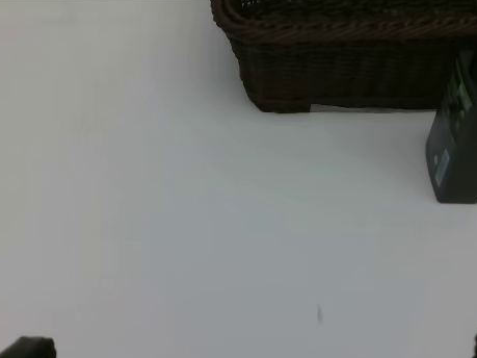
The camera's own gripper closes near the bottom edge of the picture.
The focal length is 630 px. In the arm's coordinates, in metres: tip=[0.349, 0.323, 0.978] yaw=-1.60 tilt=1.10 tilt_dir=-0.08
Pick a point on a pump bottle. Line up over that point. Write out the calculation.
Pump bottle: at (475, 133)
Where the gripper would land: below the picture
Offset right in the picture ~ 0.167 m
Offset up in the picture ~ 0.245 m
Picture right, in the arm's axes = (cos(yaw), sin(yaw)) = (cos(-1.60), sin(-1.60)) = (-0.029, -1.000)
Picture up, in the arm's axes = (-sin(yaw), cos(yaw)) = (1.000, -0.029)
Move = offset right * picture right + offset up * picture up = 0.167 * (-0.029, -1.000) + 0.245 * (1.000, -0.029) = (0.240, -0.174) m
Target = tip + move = (0.349, 0.323) + (0.240, -0.174) = (0.589, 0.149) m
Length of the move = sqrt(0.240**2 + (-0.174)**2) = 0.296 m
Lined up before the move (within 0.02 m)? 0.296 >= 0.02, so no
